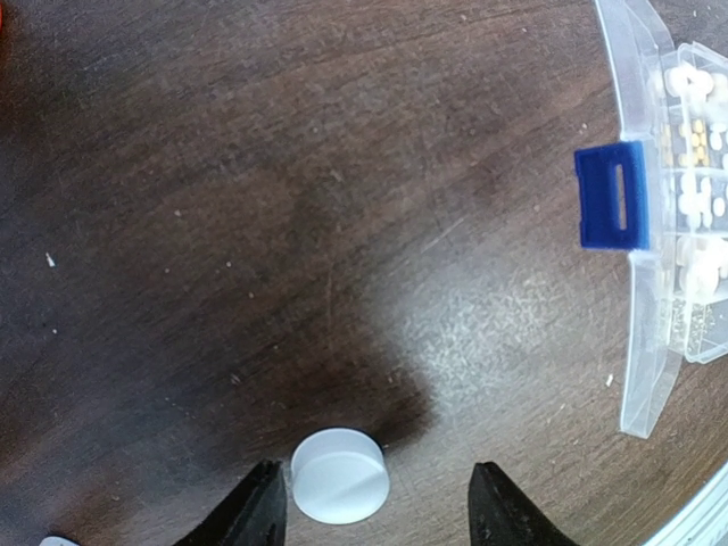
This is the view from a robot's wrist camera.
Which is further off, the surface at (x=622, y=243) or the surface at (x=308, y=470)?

The surface at (x=308, y=470).

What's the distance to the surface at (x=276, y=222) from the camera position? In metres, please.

About 0.096 m.

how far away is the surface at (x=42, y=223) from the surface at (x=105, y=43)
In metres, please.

About 0.056 m.

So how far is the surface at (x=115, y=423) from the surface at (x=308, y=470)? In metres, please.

About 0.064 m.

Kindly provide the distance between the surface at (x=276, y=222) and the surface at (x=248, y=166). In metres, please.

About 0.017 m.

